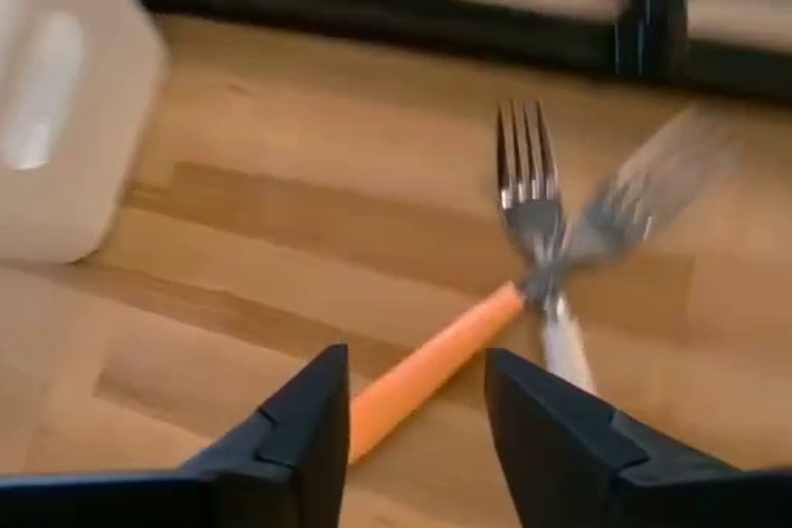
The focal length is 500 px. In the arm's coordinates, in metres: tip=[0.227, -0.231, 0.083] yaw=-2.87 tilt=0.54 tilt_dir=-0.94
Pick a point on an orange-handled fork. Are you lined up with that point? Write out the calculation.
Orange-handled fork: at (474, 336)
Going straight down, the gripper lands at: (456, 359)
Error right in the picture ≈ 0.007 m
Error up in the picture ≈ 0.010 m
Picture right, in the arm's axes = (cos(yaw), sin(yaw)) = (cos(-2.87), sin(-2.87)) = (-0.963, -0.268)
Picture up, in the arm's axes = (-sin(yaw), cos(yaw)) = (0.268, -0.963)
Move = error right × picture right + error up × picture up = 0.007 × (-0.963, -0.268) + 0.010 × (0.268, -0.963) = (-0.004, -0.012) m
Goal = tip + move = (0.227, -0.231) + (-0.004, -0.012) = (0.223, -0.243) m
Length of the move = √((-0.004)² + (-0.012)²) = 0.013 m
Lined up (within 0.02 m)? 0.013 < 0.02, so yes
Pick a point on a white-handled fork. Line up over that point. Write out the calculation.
White-handled fork: at (567, 351)
Going straight down, the gripper lands at: (456, 359)
Error right in the picture ≈ 0.043 m
Error up in the picture ≈ 0.004 m
Picture right, in the arm's axes = (cos(yaw), sin(yaw)) = (cos(-2.87), sin(-2.87)) = (-0.963, -0.268)
Picture up, in the arm's axes = (-sin(yaw), cos(yaw)) = (0.268, -0.963)
Move = error right × picture right + error up × picture up = 0.043 × (-0.963, -0.268) + 0.004 × (0.268, -0.963) = (-0.040, -0.015) m
Goal = tip + move = (0.227, -0.231) + (-0.040, -0.015) = (0.187, -0.246) m
Length of the move = √((-0.040)² + (-0.015)²) = 0.043 m
Already lined up (within 0.02 m)? 0.043 ≥ 0.02, so no
